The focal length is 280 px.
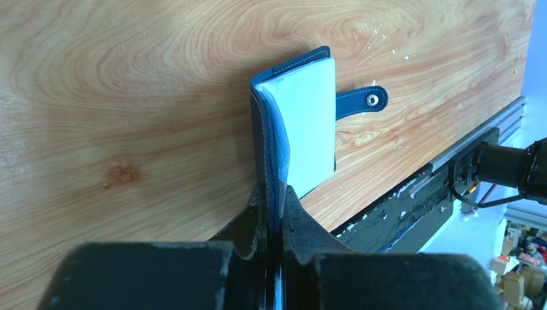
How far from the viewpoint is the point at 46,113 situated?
0.116 metres

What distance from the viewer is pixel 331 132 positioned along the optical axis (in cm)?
19.7

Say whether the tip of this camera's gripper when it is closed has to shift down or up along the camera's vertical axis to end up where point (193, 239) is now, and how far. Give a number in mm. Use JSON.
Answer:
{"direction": "down", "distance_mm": 33}

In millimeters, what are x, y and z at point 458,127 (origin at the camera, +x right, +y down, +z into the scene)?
(264, -44, 406)

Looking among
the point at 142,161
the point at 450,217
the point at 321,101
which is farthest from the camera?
the point at 450,217

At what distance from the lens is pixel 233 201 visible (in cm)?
18.4

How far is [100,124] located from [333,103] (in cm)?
13.6

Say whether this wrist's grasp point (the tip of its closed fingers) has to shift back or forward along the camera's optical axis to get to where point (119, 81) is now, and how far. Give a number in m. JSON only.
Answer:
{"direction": "back", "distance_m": 0.019}

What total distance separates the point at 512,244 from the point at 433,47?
4.953 m

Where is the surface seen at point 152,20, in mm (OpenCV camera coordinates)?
(-61, -66, 134)

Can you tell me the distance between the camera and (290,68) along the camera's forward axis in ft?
0.541

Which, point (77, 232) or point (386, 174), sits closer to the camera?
point (77, 232)

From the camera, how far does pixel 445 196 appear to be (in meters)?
0.416

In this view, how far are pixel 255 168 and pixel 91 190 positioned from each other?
0.092 m

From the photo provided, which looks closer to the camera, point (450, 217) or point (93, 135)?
point (93, 135)

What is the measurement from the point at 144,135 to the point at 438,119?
35.1 cm

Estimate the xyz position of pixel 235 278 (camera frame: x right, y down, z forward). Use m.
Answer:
(-0.005, 0.015, 0.034)

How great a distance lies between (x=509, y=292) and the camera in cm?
358.8

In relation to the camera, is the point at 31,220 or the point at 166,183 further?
the point at 166,183

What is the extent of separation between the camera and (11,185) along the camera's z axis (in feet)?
0.373

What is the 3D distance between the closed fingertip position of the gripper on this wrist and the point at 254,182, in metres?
0.045

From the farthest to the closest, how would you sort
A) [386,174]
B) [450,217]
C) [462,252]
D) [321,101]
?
[462,252], [450,217], [386,174], [321,101]

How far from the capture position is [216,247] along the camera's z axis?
0.034m

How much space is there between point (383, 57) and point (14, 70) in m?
0.255

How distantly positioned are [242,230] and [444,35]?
356 millimetres

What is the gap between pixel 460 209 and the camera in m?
0.476

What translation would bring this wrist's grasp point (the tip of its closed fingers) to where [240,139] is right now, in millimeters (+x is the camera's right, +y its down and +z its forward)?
(-23, -29, 29)
